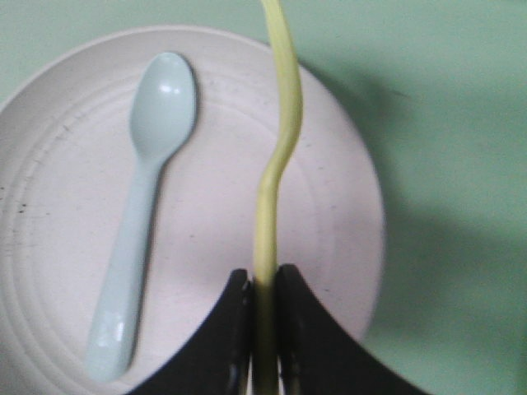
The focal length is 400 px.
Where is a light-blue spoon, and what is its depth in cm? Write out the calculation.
Location: (163, 110)
Opposite edges: (97, 379), (178, 55)
Size in the image = √((178 - 97)² + (379 - 55)²) = 334 px
Actual size ≈ 15.9 cm
Distance from the camera = focal length × actual size / size in the image = 400 × 15.9 / 334 = 19.0 cm
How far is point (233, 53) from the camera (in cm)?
20.0
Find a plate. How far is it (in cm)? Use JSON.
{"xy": [67, 154], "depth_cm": 21.2}
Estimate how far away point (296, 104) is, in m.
0.122
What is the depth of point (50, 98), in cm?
20.2
